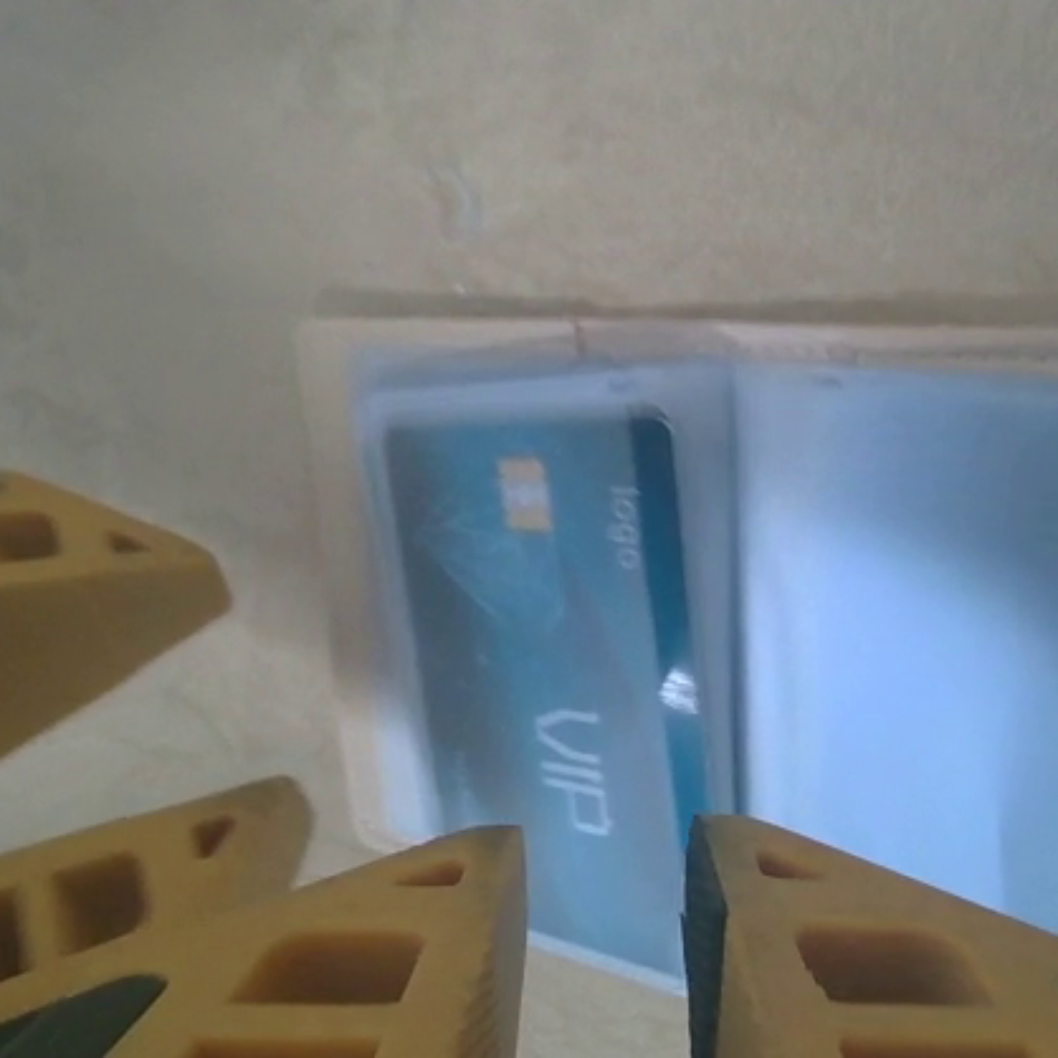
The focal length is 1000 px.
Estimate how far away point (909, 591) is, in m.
0.127
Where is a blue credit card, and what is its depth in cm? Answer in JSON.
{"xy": [542, 555], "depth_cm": 15.1}
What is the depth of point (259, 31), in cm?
17.4
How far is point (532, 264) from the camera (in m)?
0.153
